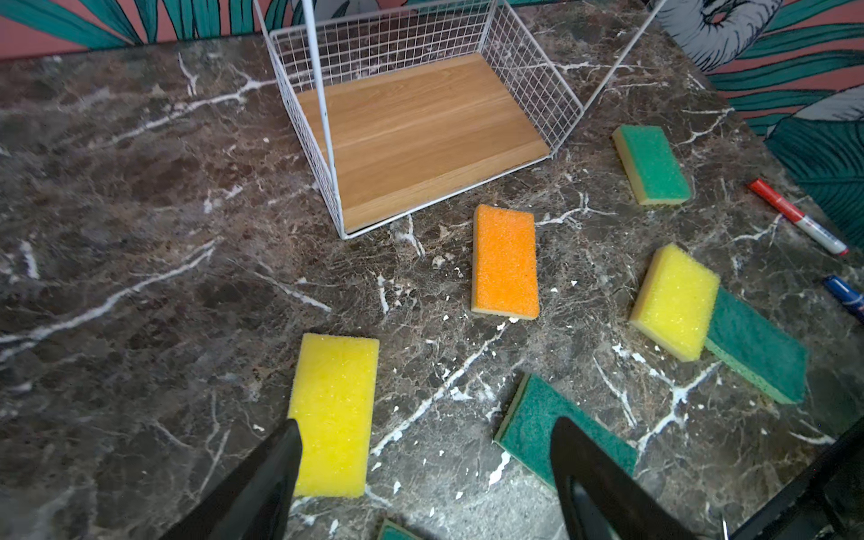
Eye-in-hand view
- For someone standing across from the camera and looking straight back at it, is the dark green sponge located at <538, 406> to the left or right of the yellow sponge located at <337, 364>?
- Left.
- Were the yellow sponge located at <337, 364> swapped with the dark green sponge located at <538, 406>, would the yellow sponge located at <337, 364> move toward the right side of the frame?
- Yes.
